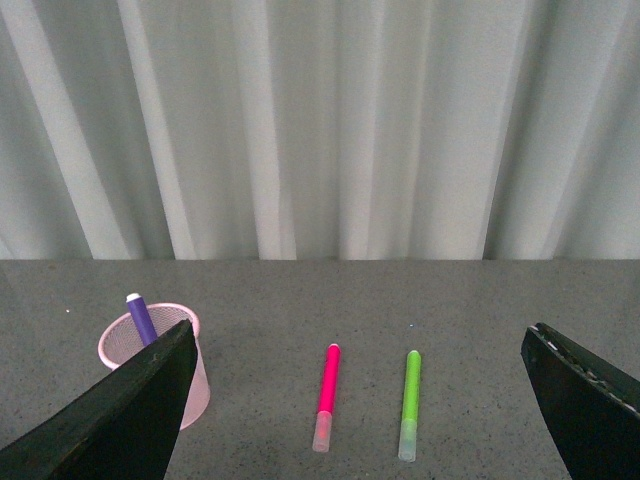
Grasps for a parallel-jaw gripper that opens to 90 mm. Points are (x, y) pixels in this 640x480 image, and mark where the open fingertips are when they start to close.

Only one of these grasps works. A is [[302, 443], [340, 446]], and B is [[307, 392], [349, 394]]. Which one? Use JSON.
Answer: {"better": "B", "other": "off_balance"}

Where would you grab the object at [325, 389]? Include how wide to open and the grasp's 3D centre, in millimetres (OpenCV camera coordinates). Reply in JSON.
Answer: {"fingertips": [[311, 392], [345, 395]], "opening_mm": 36, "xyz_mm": [9, 160, 427]}

